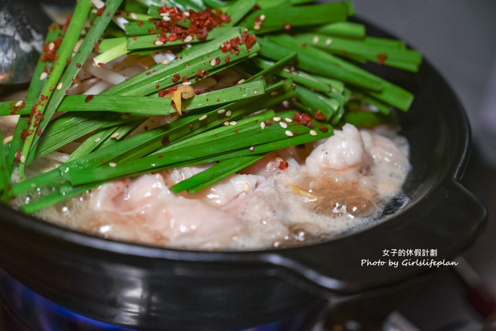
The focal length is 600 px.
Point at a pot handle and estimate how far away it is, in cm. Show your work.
Position in the image: (379, 242)
Edge pixels: (288, 281), (484, 211)
Size in the image = sqrt((484 - 288)^2 + (281 - 211)^2) = 208 px
Actual size ≈ 7.9 cm
Distance from the camera = focal length * actual size / size in the image = 600 * 7.9 / 208 = 22.8 cm
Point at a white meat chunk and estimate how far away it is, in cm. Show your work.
Position in the image: (160, 216)
Edge pixels: (94, 202), (240, 231)
Size in the image = sqrt((240 - 94)^2 + (231 - 202)^2) = 149 px
Actual size ≈ 6.2 cm
Distance from the camera = focal length * actual size / size in the image = 600 * 6.2 / 149 = 25.0 cm
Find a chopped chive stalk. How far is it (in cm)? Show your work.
Position in the image: (31, 94)
Edge pixels: (9, 172), (56, 24)
Size in the image = sqrt((56 - 9)^2 + (172 - 24)^2) = 155 px
Actual size ≈ 7.3 cm
Distance from the camera = focal length * actual size / size in the image = 600 * 7.3 / 155 = 28.3 cm
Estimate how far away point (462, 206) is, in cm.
24.6
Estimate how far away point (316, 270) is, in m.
0.21
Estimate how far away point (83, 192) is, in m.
0.26
